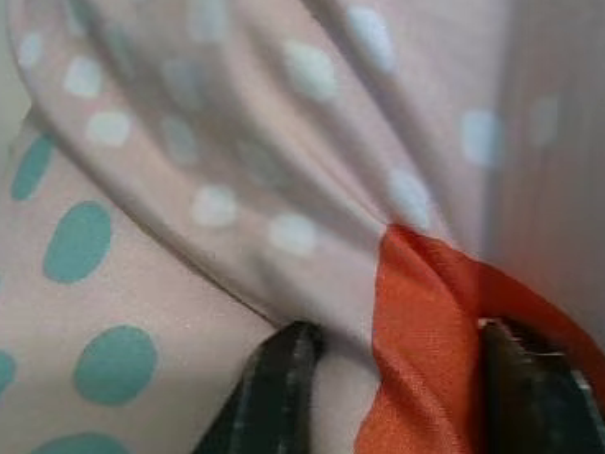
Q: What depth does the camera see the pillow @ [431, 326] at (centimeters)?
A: 9.5 cm
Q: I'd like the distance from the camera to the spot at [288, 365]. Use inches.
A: 3.5 in
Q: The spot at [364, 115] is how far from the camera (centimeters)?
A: 10.0 cm
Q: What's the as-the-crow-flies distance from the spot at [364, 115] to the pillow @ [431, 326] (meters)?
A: 0.032 m
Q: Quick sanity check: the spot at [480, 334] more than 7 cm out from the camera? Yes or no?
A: yes
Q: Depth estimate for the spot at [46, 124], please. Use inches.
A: 5.4 in
